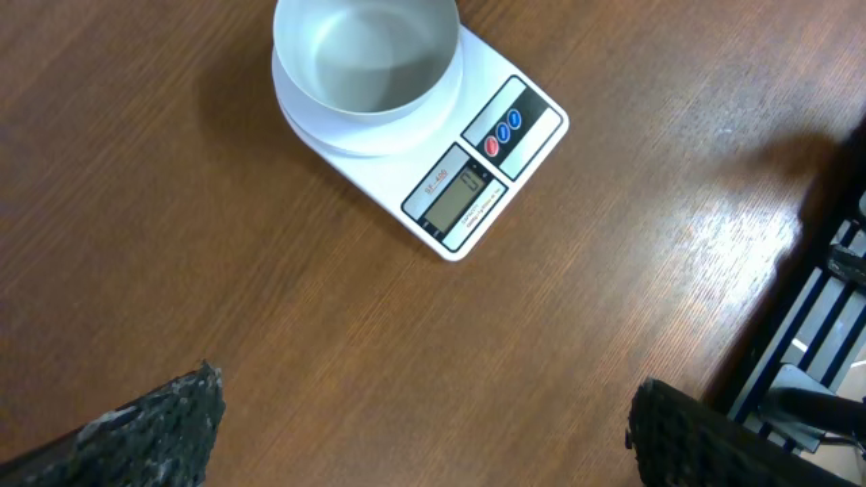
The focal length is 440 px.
### tool tip to the scale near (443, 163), distance please
Answer in cm. Answer in JSON.
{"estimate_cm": 26.0}

### Vertically, in the gripper's view, how far is the blue MODE button near (516, 119) from the jaws' center line? Answer in cm. Answer in JSON. Positive means down.
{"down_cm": -0.8}

### Is the gripper pointing at the red button near (491, 144) tightly enough, meaning within 2 centimetres? Answer in JSON.
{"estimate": false}

### How far is the blue MODE button near (516, 119) laterally from where the fingertips are? Answer in cm. Answer in JSON. Positive means left.
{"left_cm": -6.5}

